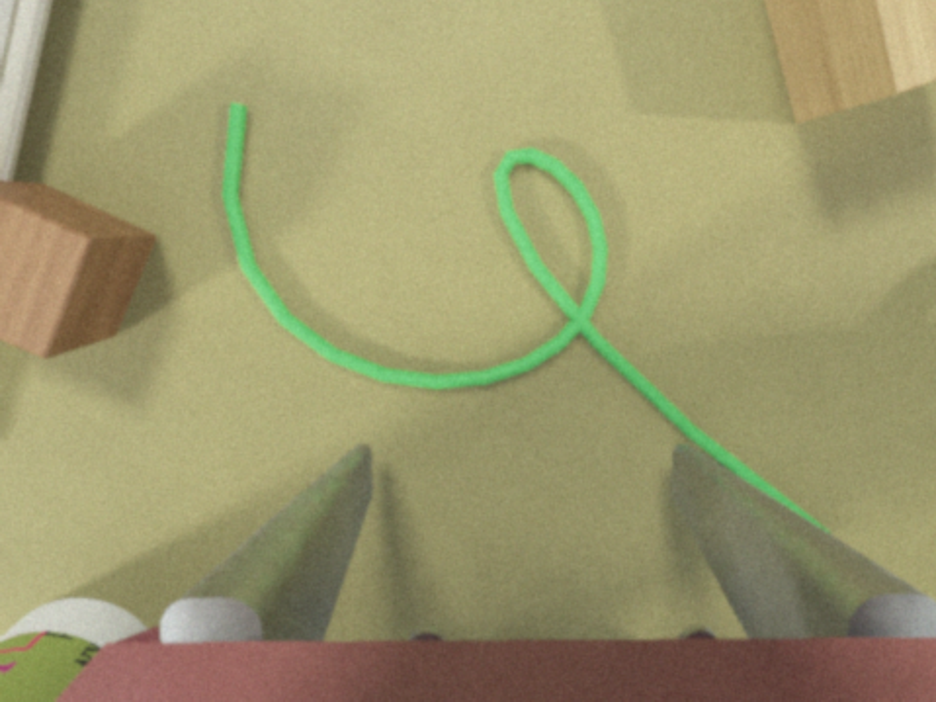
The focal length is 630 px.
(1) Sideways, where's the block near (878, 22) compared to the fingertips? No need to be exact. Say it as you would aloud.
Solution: seven centimetres to the right
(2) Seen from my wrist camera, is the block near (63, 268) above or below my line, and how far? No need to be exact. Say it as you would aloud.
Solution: five centimetres up
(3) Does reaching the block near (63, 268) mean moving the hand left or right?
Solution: left
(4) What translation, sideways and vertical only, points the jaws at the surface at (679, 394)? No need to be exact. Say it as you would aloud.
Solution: five centimetres to the right and one centimetre up
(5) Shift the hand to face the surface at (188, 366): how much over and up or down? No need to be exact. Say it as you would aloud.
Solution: nine centimetres to the left and two centimetres up
